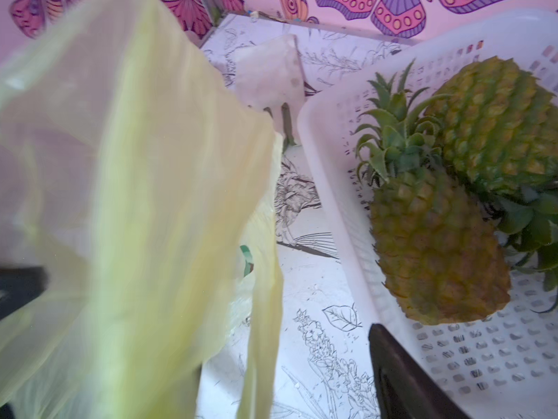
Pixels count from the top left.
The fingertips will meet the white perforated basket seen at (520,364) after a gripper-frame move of 9 inches to the right, 5 inches down and 3 inches forward.
